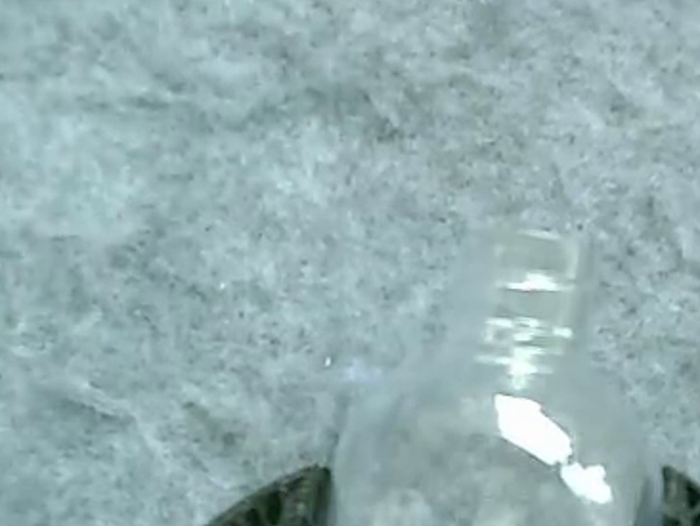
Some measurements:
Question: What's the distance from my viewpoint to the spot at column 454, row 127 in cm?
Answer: Roughly 18.3 cm.

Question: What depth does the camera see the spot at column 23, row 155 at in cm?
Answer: Roughly 17.6 cm from the viewpoint.

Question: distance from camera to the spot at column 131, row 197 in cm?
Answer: The depth is 17.3 cm.

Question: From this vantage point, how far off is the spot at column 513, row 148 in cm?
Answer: Somewhere near 18.2 cm.

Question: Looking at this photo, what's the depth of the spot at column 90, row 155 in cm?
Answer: Depth: 17.7 cm.

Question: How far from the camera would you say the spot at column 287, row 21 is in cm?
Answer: About 19.3 cm from the camera.

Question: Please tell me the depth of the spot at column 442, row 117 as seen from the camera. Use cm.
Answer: 18.4 cm from the camera.

